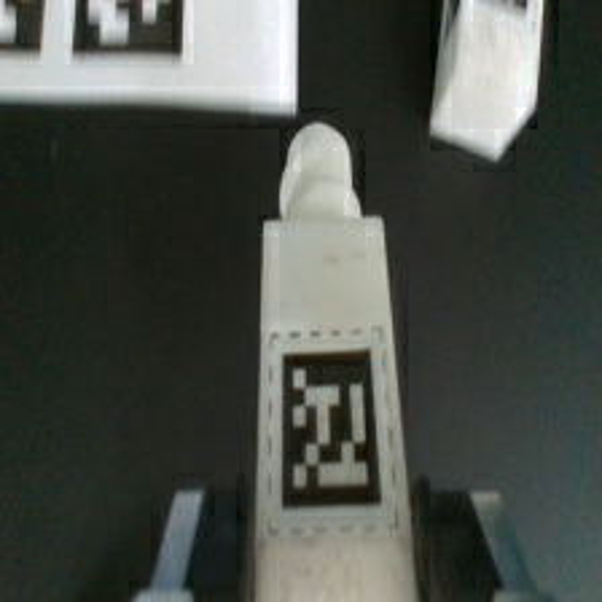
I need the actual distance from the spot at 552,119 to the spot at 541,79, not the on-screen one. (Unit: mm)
11 mm.
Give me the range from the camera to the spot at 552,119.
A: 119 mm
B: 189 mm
B
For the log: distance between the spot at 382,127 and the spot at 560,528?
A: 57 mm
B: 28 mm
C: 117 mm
C
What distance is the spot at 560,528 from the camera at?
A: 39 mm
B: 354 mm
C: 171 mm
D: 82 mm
C
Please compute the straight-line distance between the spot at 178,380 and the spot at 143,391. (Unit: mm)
14 mm.
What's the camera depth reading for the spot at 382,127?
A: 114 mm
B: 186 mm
B
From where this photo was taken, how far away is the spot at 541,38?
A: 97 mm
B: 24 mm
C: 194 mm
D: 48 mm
C
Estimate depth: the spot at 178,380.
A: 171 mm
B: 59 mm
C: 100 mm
A
